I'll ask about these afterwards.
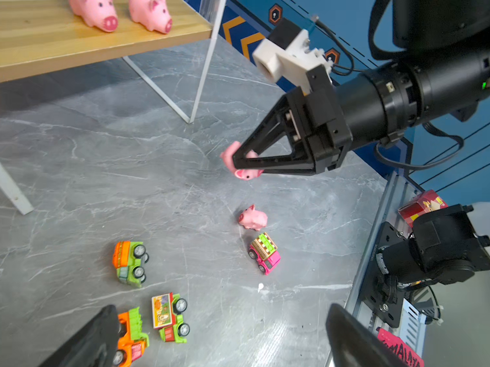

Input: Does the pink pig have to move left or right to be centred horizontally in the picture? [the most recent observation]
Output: right
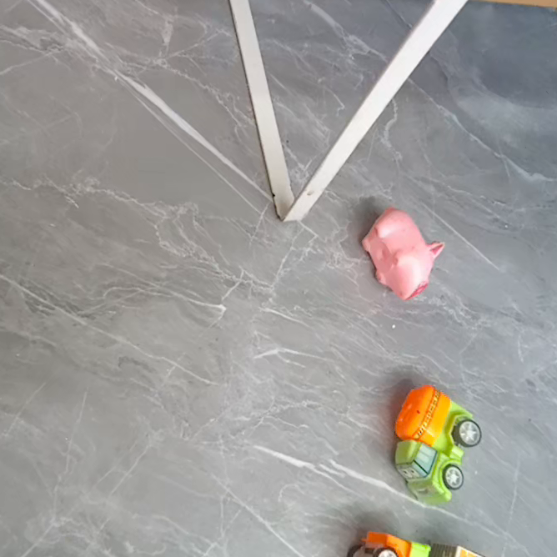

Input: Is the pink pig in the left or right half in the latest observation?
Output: right
